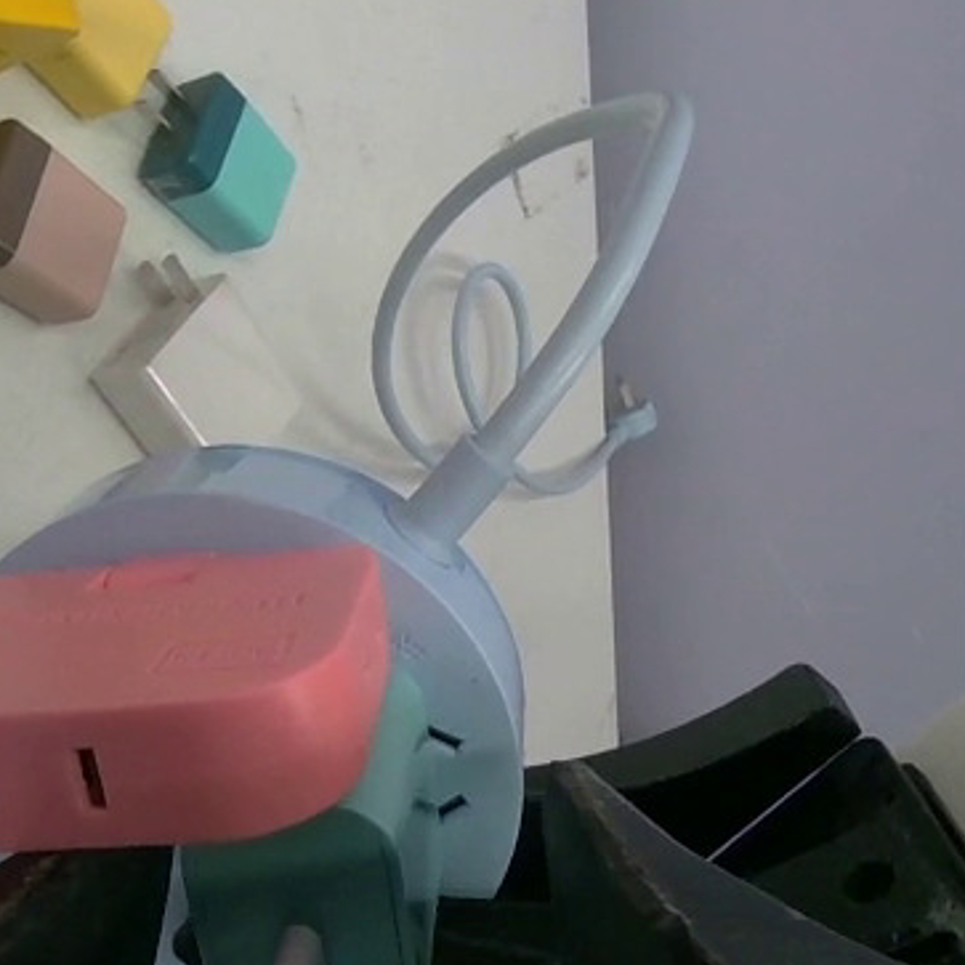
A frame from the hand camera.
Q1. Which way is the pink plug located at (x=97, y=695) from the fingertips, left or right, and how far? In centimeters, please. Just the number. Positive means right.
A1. -2.4

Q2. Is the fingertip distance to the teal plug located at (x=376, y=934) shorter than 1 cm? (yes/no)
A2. No.

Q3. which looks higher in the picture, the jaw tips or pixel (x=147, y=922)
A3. The jaw tips.

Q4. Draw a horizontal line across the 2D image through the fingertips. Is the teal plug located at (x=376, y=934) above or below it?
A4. Below.

